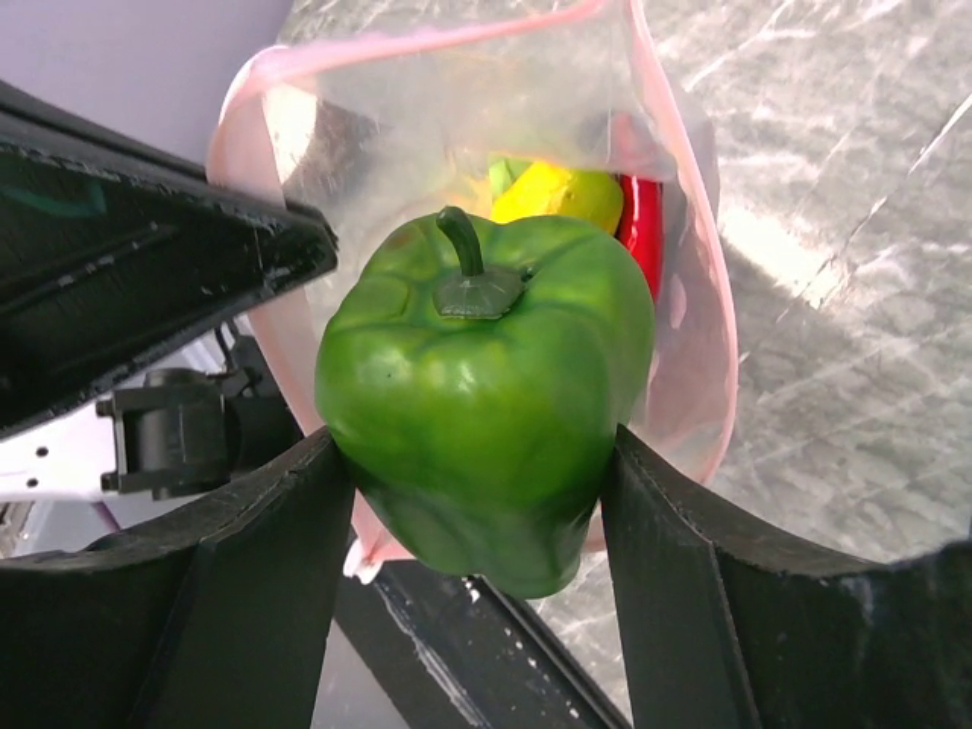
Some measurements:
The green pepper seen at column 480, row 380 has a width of 6.3 cm.
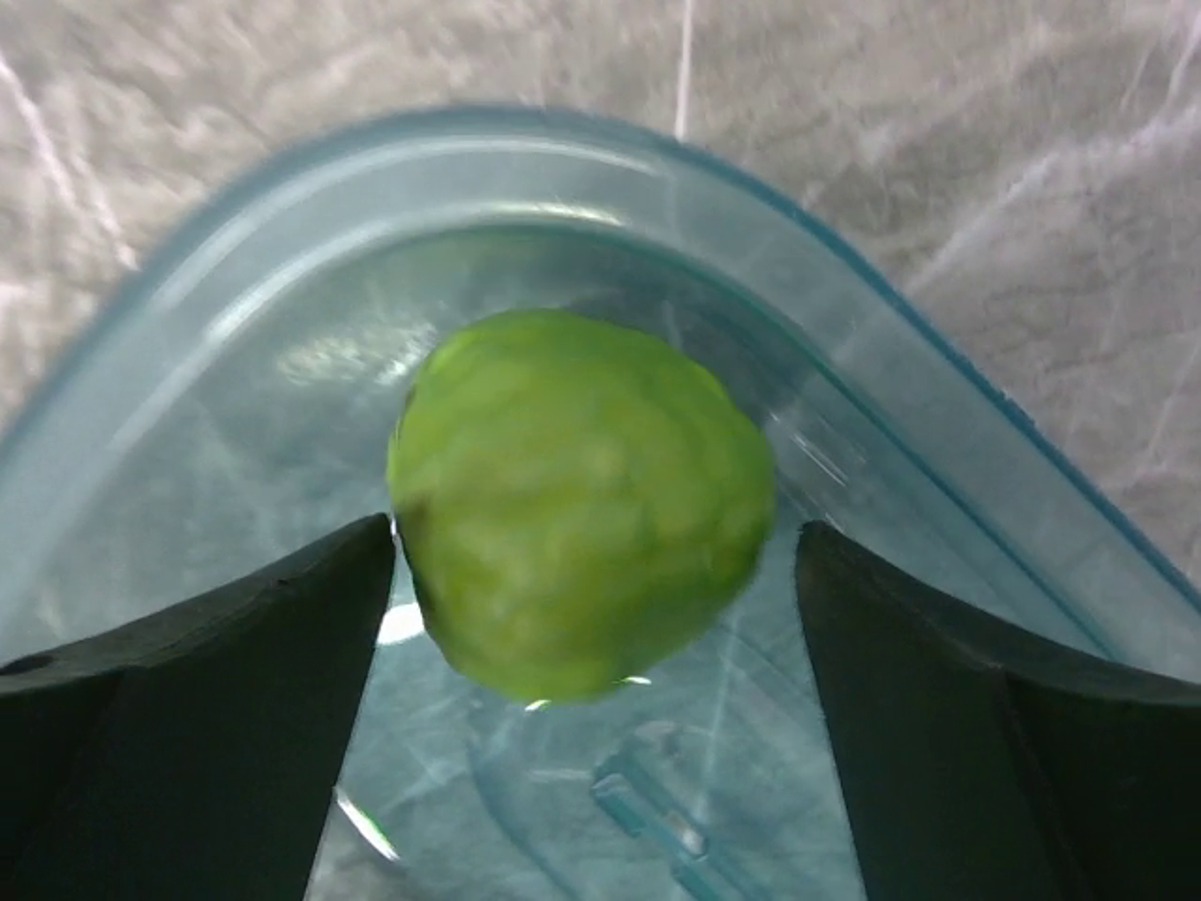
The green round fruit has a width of 7.0 cm.
